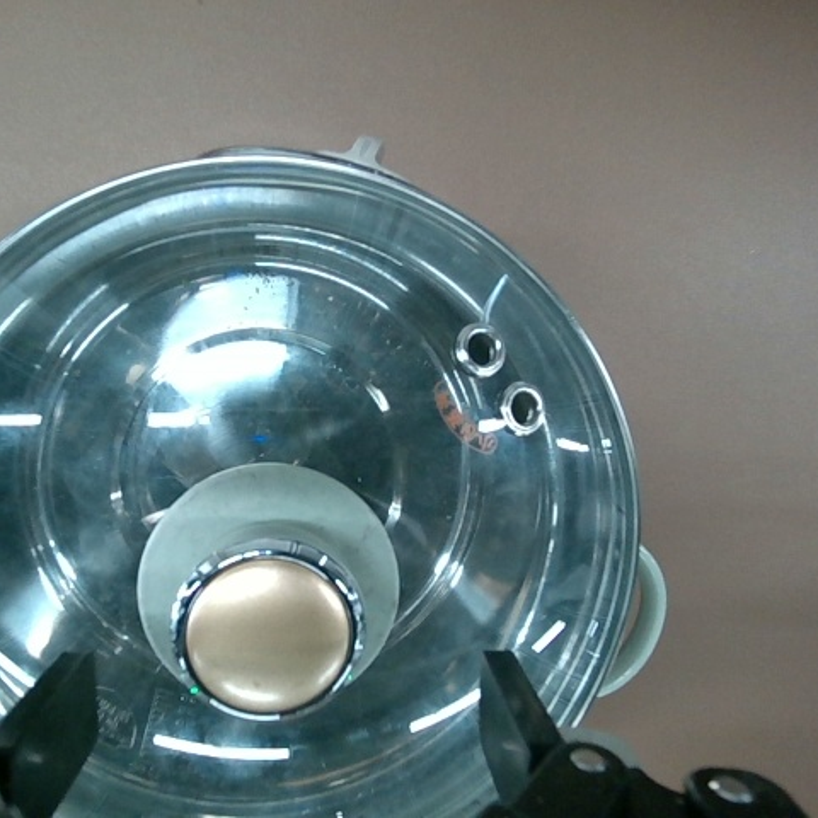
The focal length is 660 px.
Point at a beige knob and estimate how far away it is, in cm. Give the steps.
Position in the image: (270, 636)
Edge pixels: (199, 687), (333, 587)
Apparent size = sqrt((333 - 199)^2 + (687 - 587)^2) = 167 px
Actual size: about 3.8 cm
Distance = focal length * actual size / apparent size = 660 * 3.8 / 167 = 15.0 cm
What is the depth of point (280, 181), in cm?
20.2
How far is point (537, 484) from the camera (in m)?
0.242
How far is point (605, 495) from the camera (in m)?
0.224
